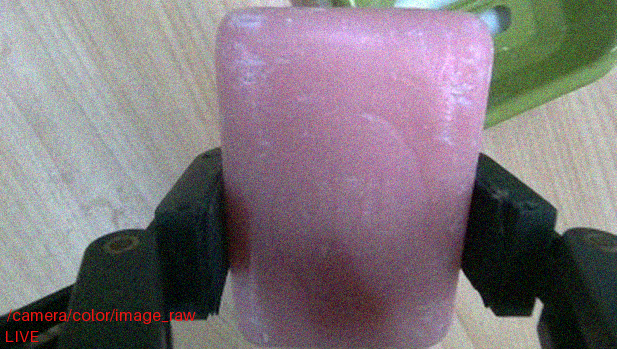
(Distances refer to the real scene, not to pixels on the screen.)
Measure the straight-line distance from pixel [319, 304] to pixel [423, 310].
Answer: 2.0 centimetres.
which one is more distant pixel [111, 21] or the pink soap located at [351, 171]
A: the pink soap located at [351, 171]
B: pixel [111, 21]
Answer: B
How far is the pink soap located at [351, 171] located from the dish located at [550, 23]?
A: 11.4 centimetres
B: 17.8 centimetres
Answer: A
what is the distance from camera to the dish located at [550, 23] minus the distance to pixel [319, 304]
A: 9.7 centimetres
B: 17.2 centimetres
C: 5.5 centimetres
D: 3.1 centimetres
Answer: C
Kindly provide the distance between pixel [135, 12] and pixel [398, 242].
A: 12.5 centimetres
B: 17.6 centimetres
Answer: A
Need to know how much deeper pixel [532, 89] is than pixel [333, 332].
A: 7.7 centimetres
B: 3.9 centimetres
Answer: B
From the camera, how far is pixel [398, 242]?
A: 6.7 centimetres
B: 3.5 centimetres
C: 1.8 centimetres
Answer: A
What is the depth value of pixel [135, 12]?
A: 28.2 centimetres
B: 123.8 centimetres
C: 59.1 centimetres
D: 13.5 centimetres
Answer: D
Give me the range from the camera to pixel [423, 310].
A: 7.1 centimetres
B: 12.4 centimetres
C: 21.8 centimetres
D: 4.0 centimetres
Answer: A
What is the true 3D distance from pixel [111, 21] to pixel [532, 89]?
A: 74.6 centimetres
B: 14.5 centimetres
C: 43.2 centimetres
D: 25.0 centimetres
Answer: B
